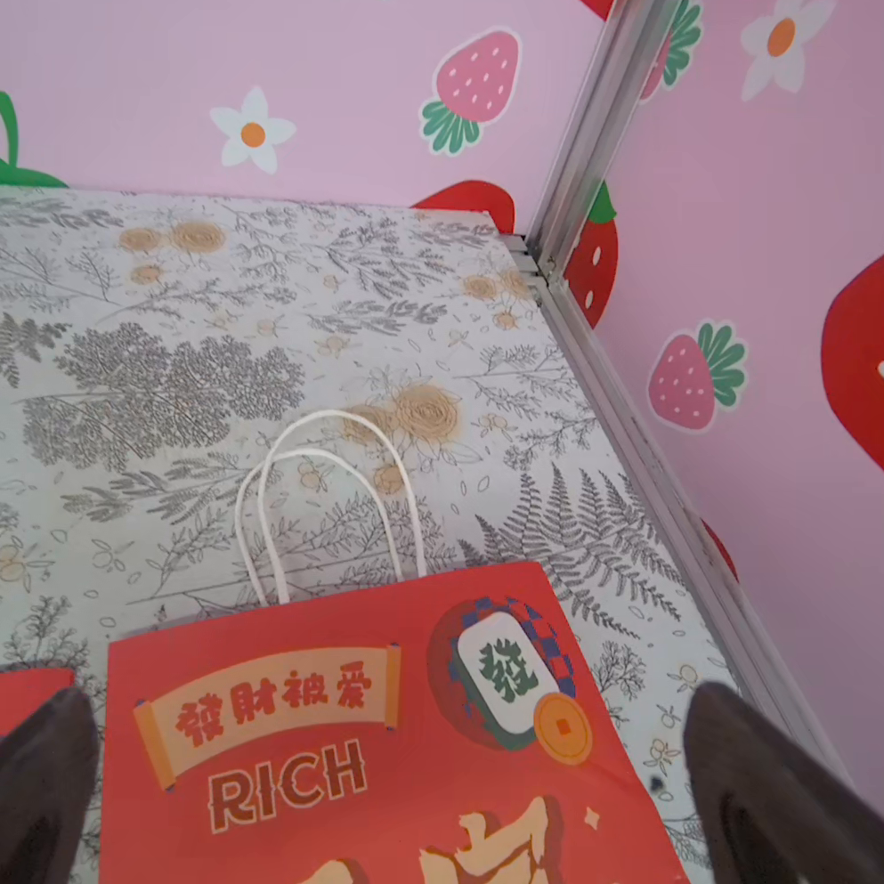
vertical gripper-frame offset to the bag at pixel 370,763, in m? Roughly is fine.
Answer:
down by 0.15 m
Looking down the gripper's axis, how far ahead of the tips is the bag at pixel 370,763, in m? Roughly is fine.
Answer:
0.09 m
